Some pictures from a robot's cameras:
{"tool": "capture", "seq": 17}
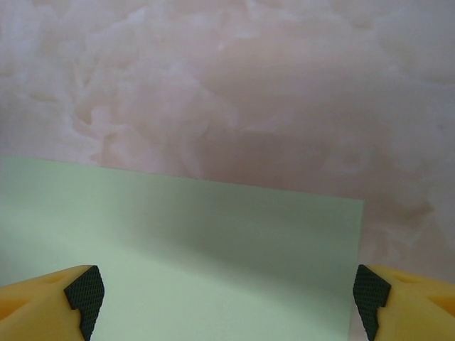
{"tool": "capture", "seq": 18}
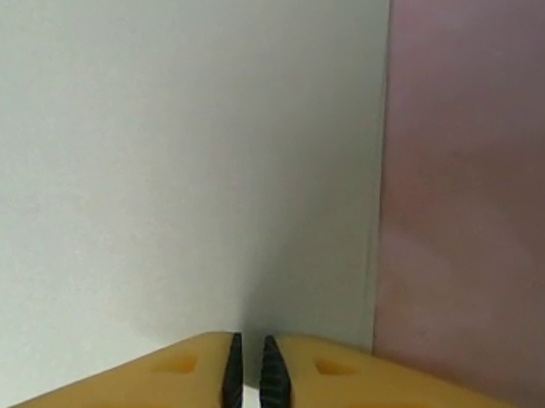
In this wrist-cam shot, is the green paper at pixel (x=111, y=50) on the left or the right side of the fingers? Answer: Left
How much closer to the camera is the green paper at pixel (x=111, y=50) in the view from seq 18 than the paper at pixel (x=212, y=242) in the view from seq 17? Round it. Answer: 3 centimetres
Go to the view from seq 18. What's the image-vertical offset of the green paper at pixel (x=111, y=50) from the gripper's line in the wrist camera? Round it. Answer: Up 4 centimetres
